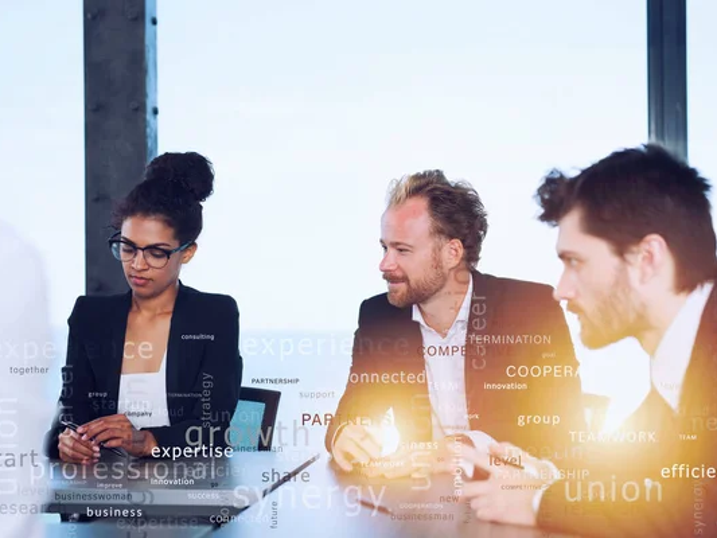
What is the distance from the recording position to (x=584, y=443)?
213 cm

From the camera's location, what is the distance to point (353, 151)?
2.30m

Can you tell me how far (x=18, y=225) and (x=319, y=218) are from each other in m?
0.93

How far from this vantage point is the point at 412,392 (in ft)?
7.37

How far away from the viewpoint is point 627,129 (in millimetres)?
2181

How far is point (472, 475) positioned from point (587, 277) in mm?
591

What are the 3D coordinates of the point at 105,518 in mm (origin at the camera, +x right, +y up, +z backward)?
(-607, -599, -1915)

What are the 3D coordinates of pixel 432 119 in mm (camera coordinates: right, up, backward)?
(213, 431, -2276)

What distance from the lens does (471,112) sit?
2266mm

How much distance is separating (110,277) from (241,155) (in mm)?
647

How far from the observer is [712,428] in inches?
77.8

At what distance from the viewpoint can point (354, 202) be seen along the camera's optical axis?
90.4 inches

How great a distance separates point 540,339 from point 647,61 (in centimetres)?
84

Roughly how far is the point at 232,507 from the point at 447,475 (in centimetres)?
52

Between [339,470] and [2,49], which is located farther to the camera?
[2,49]

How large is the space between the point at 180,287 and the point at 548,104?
1.20 m

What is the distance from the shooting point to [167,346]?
7.80 feet

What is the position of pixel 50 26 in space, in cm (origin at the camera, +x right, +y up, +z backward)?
(-97, 77, -252)

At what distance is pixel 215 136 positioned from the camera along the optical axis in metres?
2.36
